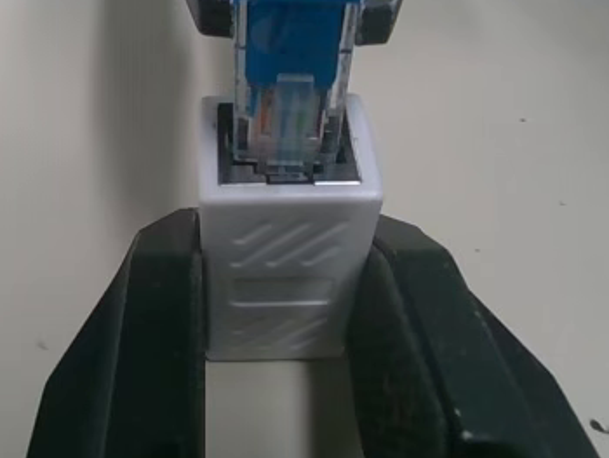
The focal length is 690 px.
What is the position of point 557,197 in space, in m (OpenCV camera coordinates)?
(0.043, -0.006, 0.125)

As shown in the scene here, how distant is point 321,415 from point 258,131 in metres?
0.042

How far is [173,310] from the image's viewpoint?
0.226 feet

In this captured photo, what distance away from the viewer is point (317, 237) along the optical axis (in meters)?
0.080

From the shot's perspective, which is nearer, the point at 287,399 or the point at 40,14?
the point at 287,399

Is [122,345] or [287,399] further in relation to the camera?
[287,399]

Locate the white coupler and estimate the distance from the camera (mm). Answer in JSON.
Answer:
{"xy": [287, 235], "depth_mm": 80}

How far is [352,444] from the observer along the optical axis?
0.308 ft

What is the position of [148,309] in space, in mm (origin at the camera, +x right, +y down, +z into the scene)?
(-16, 8, 69)

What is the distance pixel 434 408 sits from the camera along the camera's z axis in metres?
0.065

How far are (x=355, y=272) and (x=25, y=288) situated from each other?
52 mm

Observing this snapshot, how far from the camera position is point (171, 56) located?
0.450ft

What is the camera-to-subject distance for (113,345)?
0.066 meters

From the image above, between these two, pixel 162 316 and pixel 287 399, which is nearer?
pixel 162 316

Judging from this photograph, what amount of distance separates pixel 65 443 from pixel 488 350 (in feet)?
0.131

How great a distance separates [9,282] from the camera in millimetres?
103

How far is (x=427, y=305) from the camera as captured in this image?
0.241ft
